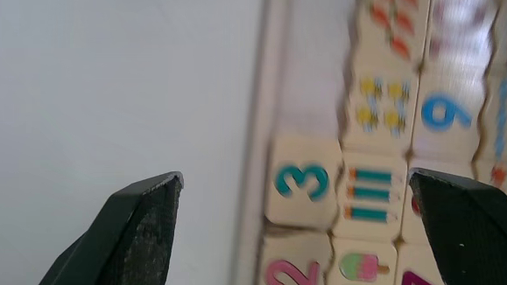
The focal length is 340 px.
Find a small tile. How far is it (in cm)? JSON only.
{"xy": [296, 257], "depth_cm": 13.8}
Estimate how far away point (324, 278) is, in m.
0.138
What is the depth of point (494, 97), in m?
0.141
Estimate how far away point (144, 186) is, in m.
0.083
